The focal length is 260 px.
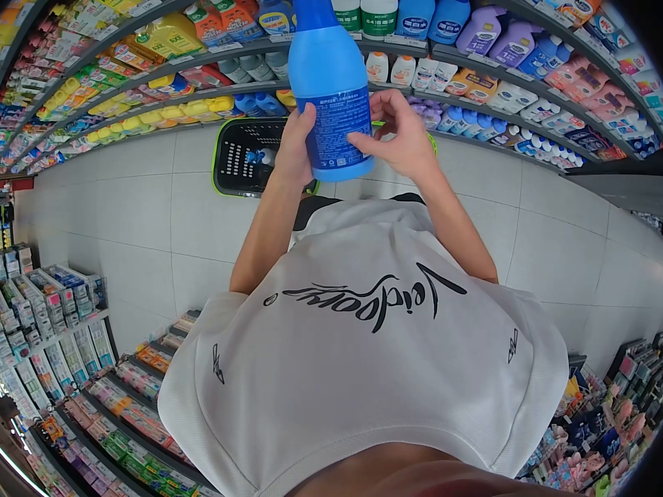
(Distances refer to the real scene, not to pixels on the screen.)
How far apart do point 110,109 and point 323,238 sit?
1.639 m

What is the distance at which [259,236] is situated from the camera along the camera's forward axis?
36.9cm

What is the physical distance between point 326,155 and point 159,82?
1.055 m

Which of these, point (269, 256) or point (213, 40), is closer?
point (269, 256)

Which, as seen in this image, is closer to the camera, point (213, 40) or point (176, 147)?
point (213, 40)

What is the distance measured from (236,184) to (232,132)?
27.4cm

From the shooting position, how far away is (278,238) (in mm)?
381

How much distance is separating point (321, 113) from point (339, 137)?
38mm

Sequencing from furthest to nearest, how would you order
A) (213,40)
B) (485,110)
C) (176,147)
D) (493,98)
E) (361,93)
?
(176,147) → (485,110) → (493,98) → (213,40) → (361,93)

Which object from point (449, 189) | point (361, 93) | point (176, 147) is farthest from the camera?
point (176, 147)

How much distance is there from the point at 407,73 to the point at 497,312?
86.3 centimetres

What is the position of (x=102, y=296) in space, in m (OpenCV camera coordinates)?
(-2.594, 0.537, 1.986)

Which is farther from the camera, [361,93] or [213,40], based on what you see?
[213,40]

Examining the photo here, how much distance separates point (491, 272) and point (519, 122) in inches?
41.05

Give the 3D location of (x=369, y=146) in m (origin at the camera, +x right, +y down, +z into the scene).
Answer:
(0.046, -0.120, 0.281)

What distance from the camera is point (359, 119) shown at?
0.274 meters

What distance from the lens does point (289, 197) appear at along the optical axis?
0.348 metres

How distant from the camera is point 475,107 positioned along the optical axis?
2.856 feet

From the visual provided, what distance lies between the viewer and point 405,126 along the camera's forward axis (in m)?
0.265

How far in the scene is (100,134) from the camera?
126.3 centimetres

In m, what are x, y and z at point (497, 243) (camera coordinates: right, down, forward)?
(1.159, -0.045, 1.495)

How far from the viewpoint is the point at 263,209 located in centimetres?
35.1

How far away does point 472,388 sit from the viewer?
5.75 inches
